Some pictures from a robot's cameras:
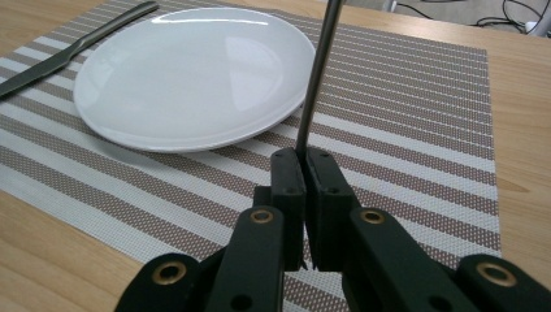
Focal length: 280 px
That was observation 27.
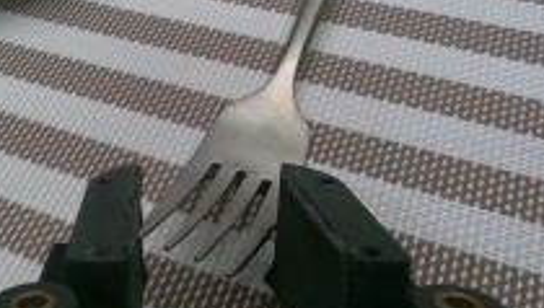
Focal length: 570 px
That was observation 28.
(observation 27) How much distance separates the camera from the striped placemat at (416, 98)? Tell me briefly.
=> Close to 0.232 m.
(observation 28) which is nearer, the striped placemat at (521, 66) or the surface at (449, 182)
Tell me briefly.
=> The surface at (449, 182) is nearer the lens.
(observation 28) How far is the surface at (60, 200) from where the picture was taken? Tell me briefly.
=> Estimated at 0.123 m.
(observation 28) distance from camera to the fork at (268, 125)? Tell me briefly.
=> 0.119 m or so.
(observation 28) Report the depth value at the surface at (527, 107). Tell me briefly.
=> That's 0.144 m.
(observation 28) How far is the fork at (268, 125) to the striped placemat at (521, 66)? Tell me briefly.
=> I'd say 0.071 m.
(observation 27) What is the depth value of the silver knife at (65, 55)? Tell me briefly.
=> I'd say 0.275 m.
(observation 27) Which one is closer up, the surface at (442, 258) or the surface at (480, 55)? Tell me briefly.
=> The surface at (442, 258), I think.
